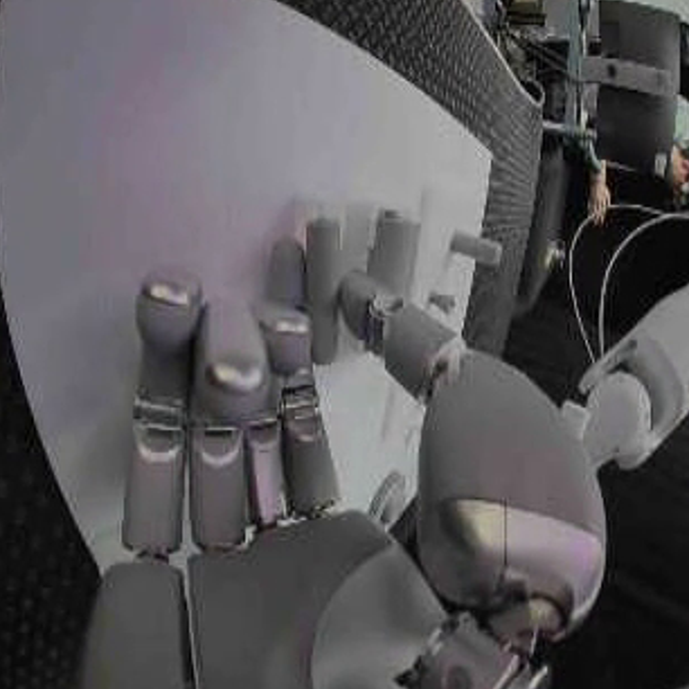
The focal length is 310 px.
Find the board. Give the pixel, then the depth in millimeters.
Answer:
(147, 115), 77 millimeters

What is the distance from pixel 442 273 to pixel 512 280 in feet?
1.259

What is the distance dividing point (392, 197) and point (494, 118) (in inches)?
8.72

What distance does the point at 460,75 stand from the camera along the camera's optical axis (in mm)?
211

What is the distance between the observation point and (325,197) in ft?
0.475

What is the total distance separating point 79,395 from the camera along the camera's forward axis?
0.275 ft

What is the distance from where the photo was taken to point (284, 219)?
0.431ft

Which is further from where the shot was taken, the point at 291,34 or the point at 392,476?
the point at 392,476

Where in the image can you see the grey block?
(323, 278)

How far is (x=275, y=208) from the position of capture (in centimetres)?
12.7

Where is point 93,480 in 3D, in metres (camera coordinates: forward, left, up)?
(0.093, 0.102, -0.045)

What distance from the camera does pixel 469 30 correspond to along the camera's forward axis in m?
0.207

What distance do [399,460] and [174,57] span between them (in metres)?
0.328

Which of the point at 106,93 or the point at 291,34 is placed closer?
the point at 106,93

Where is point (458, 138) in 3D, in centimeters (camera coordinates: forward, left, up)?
(23.1, -10.0, 14.4)

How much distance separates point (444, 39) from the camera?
0.600 ft

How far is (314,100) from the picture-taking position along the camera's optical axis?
0.123m

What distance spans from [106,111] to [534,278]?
4.976ft

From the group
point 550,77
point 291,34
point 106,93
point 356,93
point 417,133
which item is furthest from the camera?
point 550,77
